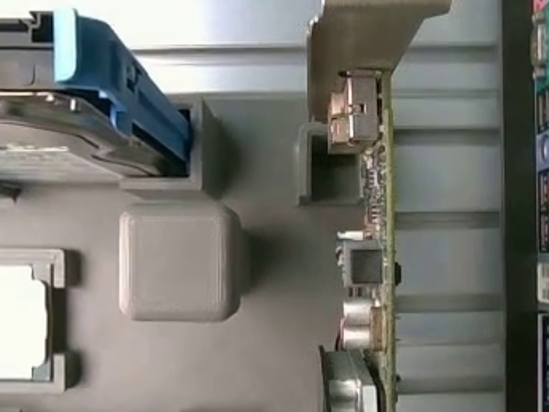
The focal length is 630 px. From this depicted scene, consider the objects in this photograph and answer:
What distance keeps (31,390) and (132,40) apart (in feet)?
0.550

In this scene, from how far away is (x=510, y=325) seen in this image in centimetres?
27.4

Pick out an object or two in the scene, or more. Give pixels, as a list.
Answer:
- silvery bracket (373, 24)

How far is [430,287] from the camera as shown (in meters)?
0.291

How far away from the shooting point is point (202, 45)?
30.7 centimetres

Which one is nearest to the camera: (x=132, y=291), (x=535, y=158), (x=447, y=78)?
(x=132, y=291)

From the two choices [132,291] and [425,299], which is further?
[425,299]

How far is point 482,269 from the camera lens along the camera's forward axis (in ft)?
0.951

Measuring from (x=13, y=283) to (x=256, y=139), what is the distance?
0.126 m

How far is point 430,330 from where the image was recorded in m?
0.290

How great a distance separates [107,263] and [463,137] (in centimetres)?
17.6

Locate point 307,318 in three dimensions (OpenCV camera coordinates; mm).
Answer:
(16, 53, 288)

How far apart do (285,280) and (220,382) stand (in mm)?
56

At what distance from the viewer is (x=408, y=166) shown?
0.296m

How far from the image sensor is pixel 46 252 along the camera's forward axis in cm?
28.5

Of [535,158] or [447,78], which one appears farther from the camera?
[447,78]

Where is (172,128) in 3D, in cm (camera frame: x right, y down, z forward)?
(-3.6, -2.8, 23.4)

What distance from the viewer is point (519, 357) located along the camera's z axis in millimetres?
272
